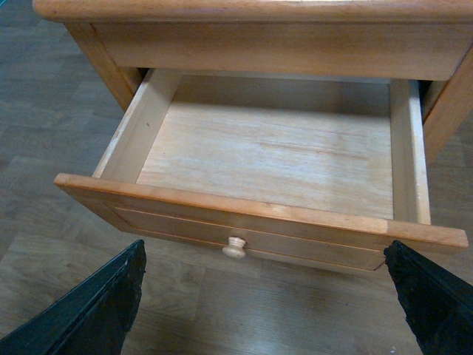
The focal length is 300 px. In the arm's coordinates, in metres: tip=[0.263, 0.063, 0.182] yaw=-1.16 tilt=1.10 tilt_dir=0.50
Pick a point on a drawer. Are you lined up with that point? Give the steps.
Drawer: pixel (259, 208)
Going straight down, the gripper lands at: (284, 347)
Gap right in the picture ≈ -0.009 m
Gap up in the picture ≈ 0.078 m
Picture right, in the arm's axes = (cos(yaw), sin(yaw)) = (cos(-1.16), sin(-1.16)) = (0.399, -0.917)
Picture up, in the arm's axes = (-sin(yaw), cos(yaw)) = (0.917, 0.399)
Move = gap right × picture right + gap up × picture up = -0.009 × (0.399, -0.917) + 0.078 × (0.917, 0.399) = (0.068, 0.039) m
New position = tip + move = (0.263, 0.063) + (0.068, 0.039) = (0.331, 0.102) m
Length of the move = √(0.068² + 0.039²) = 0.078 m
Lined up (within 0.02 m)? 0.078 ≥ 0.02, so no
